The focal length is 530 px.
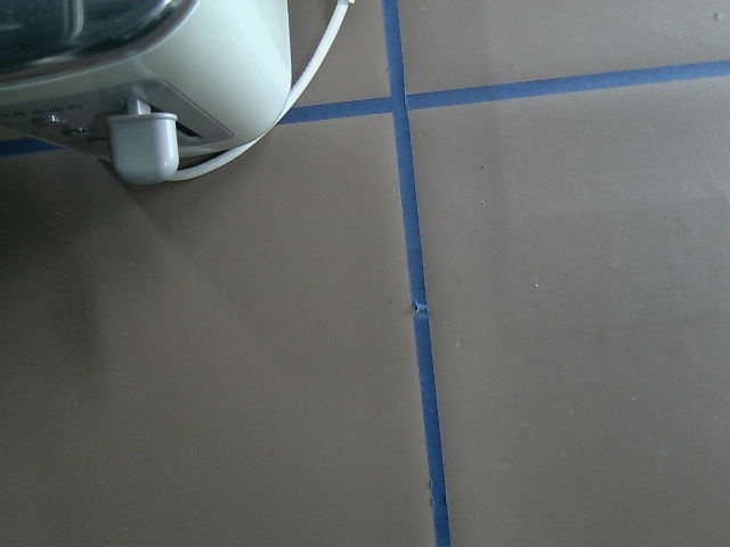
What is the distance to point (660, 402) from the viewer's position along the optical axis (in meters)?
0.35

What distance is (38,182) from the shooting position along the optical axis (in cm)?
35.0

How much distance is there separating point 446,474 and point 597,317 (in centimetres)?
14.3

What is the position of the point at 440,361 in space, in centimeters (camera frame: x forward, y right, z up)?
(35.0, 5.0, -5.6)

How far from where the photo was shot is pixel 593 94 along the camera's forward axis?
339 millimetres

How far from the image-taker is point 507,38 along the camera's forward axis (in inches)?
13.32

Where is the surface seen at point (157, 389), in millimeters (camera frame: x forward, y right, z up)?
(355, -139, -75)

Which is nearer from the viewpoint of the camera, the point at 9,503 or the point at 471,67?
the point at 471,67

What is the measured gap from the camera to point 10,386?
35.8 cm

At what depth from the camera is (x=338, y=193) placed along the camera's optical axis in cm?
34.6

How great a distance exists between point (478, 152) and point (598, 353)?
15.3 centimetres

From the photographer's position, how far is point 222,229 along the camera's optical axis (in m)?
0.35

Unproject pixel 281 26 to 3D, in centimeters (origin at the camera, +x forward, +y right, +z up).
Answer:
(29.5, -4.7, 13.9)

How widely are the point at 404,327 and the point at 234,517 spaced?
0.17 m

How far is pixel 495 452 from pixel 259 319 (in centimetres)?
18.0

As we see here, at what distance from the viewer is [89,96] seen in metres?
0.20

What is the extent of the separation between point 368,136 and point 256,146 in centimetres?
7.4

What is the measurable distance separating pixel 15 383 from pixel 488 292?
0.32 m

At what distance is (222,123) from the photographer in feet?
0.88

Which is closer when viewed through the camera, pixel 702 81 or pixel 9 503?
pixel 702 81
